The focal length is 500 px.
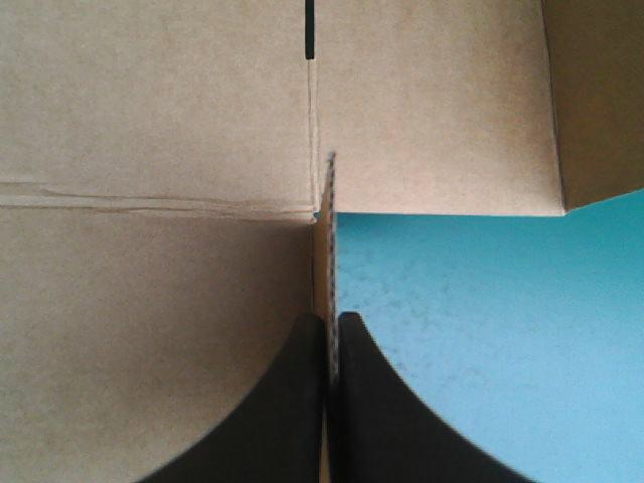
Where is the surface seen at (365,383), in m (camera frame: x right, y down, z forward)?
(0.008, 0.029, 0.086)

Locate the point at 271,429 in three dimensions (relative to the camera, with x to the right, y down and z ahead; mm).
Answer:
(-7, 31, 73)

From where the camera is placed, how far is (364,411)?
7.8 centimetres

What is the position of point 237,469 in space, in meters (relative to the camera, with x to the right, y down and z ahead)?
(-0.010, 0.031, 0.062)

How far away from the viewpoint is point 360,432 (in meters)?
0.072

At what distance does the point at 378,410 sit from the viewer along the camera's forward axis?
0.078 metres

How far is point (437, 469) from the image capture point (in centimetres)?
6.1

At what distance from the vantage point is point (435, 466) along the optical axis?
0.205 feet

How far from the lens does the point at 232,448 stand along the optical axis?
6.7 centimetres

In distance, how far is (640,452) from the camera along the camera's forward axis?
288mm

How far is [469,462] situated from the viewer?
0.063 meters

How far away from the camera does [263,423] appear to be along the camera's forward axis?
74 mm
